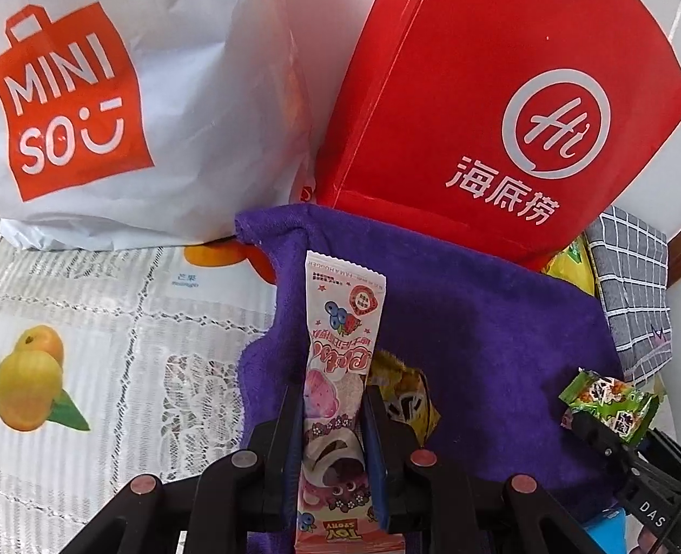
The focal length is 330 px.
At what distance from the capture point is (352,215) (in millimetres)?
216

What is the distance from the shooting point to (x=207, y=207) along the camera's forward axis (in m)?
0.174

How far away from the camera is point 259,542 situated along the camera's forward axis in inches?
3.81

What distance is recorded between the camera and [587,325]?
271 mm

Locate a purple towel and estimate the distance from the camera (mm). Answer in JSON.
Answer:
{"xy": [500, 325], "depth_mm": 251}

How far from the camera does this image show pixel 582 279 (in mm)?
289

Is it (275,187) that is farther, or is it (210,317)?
(275,187)

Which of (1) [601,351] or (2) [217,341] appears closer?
(2) [217,341]

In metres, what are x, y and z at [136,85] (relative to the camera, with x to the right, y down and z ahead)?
(-0.081, -0.081, 0.100)

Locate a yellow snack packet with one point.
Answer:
(405, 395)

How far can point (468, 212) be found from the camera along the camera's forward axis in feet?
0.732

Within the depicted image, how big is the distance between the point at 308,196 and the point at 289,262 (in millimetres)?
94

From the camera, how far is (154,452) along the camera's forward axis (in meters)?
0.128

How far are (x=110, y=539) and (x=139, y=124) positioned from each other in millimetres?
146

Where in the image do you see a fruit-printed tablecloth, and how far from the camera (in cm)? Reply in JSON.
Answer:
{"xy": [67, 314], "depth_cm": 14.9}

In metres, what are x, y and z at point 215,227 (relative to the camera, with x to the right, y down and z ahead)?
(-0.077, -0.032, 0.194)

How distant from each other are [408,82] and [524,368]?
22.5 cm

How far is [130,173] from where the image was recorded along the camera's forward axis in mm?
130

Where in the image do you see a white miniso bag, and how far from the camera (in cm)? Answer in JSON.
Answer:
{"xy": [83, 97], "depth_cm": 9.7}

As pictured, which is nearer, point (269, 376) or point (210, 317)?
point (269, 376)

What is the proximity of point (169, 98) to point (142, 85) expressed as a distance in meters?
0.014
